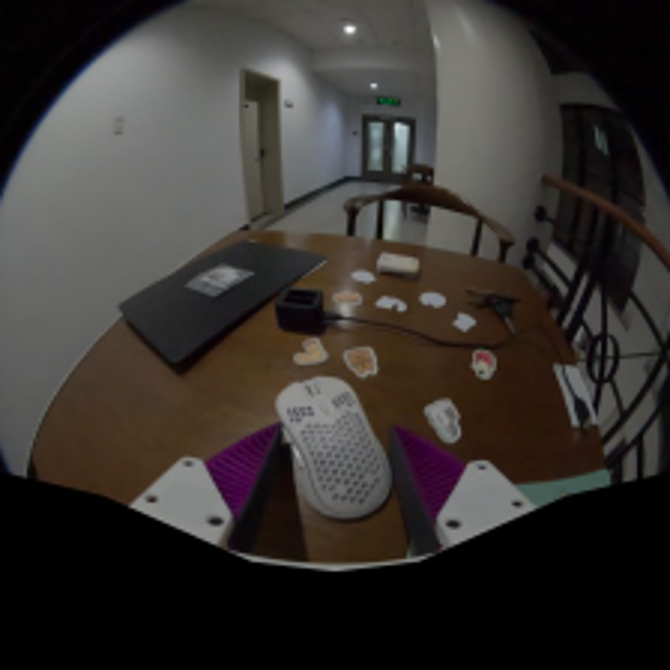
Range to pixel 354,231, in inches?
34 in
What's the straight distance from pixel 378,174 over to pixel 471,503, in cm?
726 cm
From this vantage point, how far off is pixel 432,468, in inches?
4 in
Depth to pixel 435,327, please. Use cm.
31 cm
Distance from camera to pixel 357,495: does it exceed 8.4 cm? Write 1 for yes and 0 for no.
1
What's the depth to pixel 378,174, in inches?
231 in
